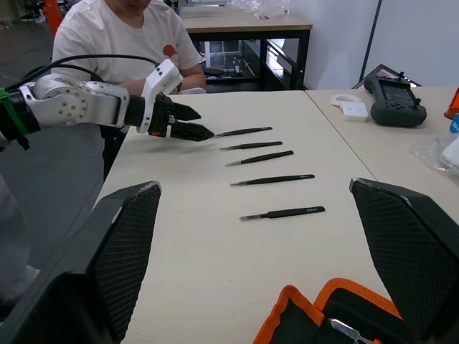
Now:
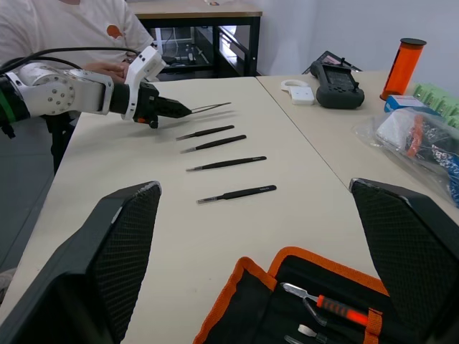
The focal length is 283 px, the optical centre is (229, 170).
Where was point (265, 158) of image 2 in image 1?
[313, 176]
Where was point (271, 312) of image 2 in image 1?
out of view
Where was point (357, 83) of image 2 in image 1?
[418, 99]
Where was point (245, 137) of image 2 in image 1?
[292, 153]
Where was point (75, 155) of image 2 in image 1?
[124, 163]
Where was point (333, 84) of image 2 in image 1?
[390, 100]
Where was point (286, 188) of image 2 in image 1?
[336, 210]
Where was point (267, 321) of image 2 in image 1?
out of view
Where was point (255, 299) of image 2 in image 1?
[300, 334]
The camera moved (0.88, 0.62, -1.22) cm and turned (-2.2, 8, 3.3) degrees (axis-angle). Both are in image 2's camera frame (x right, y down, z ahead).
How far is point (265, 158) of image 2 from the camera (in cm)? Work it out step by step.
In image 1: (313, 176)
Lens distortion: small
Without the rotation = (313, 176) rotated by (2.2, -8, -3.3) degrees = (271, 162)
Disparity in x = 271 − 265 = 6 px, too small to triangulate
Estimated depth ≈ 43.2 cm
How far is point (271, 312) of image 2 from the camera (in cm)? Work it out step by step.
In image 1: out of view, so can't triangulate
Estimated depth ≈ 24.1 cm
